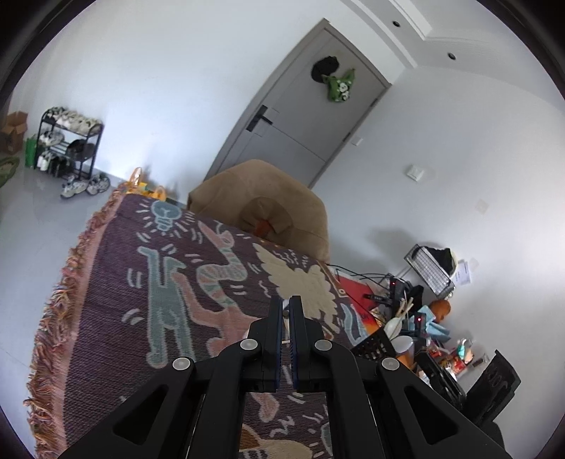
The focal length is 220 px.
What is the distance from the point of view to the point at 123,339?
20.1 cm

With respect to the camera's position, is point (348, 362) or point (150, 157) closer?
point (348, 362)

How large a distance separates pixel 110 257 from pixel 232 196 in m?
0.512

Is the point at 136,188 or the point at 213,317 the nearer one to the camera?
the point at 213,317

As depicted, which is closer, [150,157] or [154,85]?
[154,85]

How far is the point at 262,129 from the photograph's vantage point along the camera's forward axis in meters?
1.494

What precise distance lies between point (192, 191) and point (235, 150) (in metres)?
1.005

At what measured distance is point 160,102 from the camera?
1.125 m

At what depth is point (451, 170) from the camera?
2.919 feet

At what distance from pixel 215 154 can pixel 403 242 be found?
1446mm

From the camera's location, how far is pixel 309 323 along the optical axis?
0.313ft

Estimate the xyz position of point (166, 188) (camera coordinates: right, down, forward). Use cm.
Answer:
(-97.9, -47.2, 157.6)

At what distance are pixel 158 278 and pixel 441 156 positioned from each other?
142.5 centimetres

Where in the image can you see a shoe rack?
(66, 141)

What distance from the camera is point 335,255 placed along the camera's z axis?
1446 mm

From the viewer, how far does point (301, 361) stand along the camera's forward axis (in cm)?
7.1

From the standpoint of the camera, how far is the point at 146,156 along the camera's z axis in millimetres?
1348

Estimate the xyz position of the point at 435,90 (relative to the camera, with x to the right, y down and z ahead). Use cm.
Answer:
(113.9, -117.3, 101.7)
